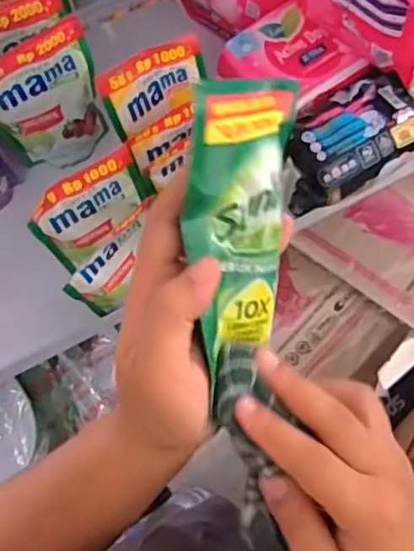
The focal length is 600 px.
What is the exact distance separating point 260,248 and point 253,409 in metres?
0.075

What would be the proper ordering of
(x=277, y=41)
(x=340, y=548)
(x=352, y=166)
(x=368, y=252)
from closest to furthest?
(x=340, y=548) < (x=352, y=166) < (x=277, y=41) < (x=368, y=252)

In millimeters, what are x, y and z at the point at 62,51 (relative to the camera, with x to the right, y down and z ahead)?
(-110, -173, 469)

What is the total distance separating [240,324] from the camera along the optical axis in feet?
0.977

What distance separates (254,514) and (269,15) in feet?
1.349

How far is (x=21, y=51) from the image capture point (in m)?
0.448

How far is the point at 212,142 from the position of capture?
0.245m

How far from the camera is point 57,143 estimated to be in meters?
0.531

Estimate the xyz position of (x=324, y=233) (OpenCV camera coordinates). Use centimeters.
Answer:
(16.3, -5.9, 82.4)

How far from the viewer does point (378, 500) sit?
0.881ft

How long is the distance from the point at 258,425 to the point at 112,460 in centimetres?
7.5

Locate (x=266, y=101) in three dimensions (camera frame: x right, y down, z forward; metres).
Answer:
(0.028, -0.083, 0.282)

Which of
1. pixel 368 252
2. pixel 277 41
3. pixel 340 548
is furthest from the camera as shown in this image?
pixel 368 252

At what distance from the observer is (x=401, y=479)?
28.8cm

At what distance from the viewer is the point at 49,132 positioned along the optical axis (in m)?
0.523

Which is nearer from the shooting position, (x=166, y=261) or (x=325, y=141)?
(x=166, y=261)

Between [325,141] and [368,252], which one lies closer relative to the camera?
[325,141]

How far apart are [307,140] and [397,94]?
0.291 feet

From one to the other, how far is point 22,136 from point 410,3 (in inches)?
12.84

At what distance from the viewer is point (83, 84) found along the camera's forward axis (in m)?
0.498

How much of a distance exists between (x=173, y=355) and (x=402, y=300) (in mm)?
600

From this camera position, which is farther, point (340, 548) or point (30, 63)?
point (30, 63)

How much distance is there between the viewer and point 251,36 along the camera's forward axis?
1.663ft
